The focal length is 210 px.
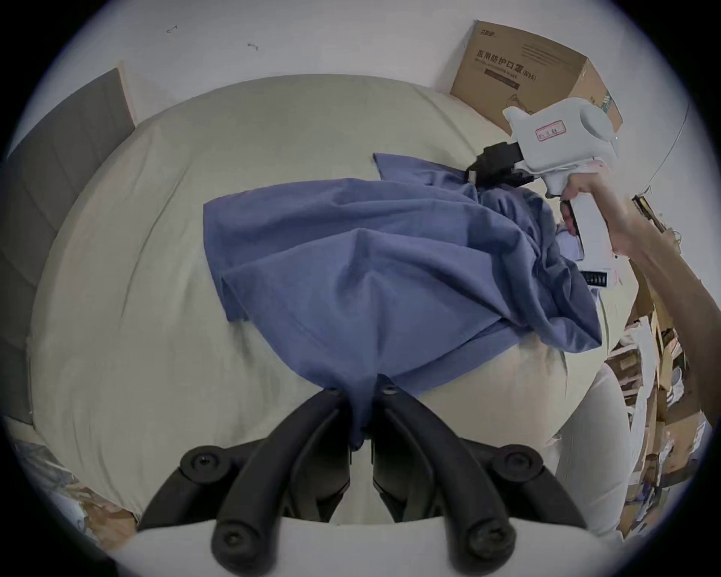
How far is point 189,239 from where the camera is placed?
154mm

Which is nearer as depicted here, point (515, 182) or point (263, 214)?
point (263, 214)

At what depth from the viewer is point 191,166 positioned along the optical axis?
203 mm

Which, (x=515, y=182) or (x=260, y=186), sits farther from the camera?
(x=515, y=182)

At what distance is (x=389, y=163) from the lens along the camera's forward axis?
0.24 m

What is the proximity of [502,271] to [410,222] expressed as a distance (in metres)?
0.12

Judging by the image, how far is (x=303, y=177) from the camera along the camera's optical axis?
20.5 cm

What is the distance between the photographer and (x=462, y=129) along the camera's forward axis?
0.38 metres

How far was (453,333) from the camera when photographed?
0.546 ft

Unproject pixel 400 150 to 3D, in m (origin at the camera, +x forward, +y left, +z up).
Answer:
(0.263, -0.058, 0.201)

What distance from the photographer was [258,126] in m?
0.26

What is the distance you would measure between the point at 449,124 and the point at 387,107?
6.05 inches

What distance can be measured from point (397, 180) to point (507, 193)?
0.516ft

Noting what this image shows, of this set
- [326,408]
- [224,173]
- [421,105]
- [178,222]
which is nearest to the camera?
[326,408]

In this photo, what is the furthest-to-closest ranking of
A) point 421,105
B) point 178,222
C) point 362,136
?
point 421,105, point 362,136, point 178,222

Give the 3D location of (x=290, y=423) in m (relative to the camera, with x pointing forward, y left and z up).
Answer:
(0.067, 0.027, -0.050)

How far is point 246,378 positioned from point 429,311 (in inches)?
5.80

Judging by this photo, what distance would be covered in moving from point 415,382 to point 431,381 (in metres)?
0.01

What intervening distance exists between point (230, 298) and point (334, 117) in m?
0.35

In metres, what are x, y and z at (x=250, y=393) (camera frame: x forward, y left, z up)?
(0.123, 0.075, -0.072)

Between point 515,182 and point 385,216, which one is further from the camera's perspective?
point 515,182

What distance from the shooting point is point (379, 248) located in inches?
6.50

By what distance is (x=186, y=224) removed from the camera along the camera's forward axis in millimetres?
160
